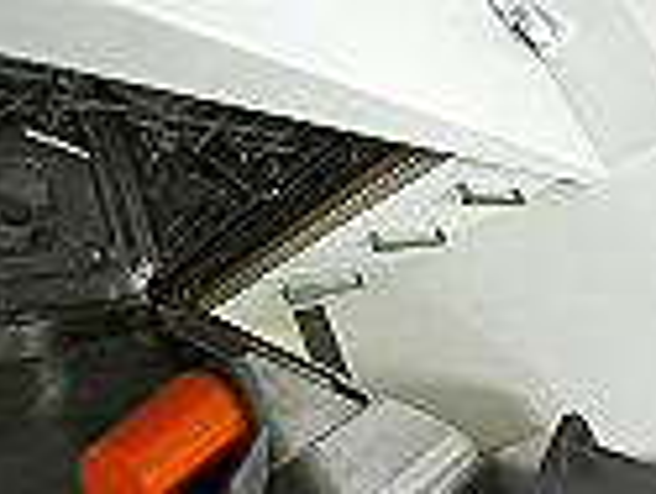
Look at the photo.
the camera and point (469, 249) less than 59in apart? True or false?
true
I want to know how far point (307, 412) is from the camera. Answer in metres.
approx. 0.538m
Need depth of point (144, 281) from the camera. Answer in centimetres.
approx. 95.3cm
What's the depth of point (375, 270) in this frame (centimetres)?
approx. 114.9cm
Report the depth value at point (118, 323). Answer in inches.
approx. 33.3in
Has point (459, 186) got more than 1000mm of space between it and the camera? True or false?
false
